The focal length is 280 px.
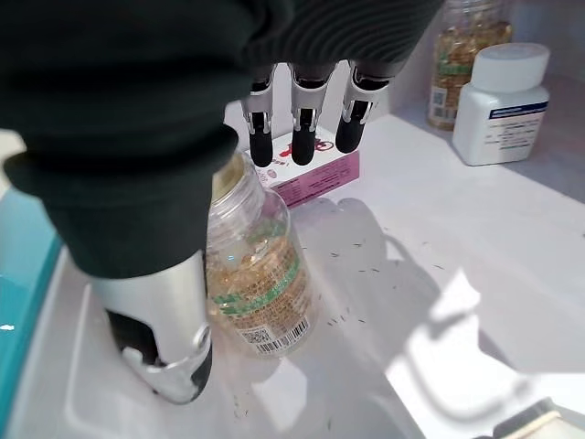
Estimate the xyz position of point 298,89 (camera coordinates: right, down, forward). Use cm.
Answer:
(0.4, -5.9, 12.4)

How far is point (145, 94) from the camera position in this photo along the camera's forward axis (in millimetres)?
42

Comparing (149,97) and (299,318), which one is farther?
(299,318)

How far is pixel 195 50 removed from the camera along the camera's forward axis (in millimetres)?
43

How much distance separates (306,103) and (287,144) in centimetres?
9.6

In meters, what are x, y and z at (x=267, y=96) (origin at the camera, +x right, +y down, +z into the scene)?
(-0.009, -0.056, 0.124)

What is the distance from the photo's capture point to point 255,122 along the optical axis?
0.13 meters

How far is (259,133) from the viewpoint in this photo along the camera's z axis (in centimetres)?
13.8

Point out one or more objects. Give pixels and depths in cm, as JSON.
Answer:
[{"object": "capsule bottle", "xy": [260, 284], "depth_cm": 11.6}]

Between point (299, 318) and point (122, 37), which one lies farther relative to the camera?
point (299, 318)

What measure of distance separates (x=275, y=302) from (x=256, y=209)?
0.139 ft

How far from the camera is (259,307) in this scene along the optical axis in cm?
12.0

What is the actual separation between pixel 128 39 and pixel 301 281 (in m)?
0.11

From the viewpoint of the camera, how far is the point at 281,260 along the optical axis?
0.387 feet

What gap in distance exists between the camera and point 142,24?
0.04m

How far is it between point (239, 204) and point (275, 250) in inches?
0.98

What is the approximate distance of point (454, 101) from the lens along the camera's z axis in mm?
210
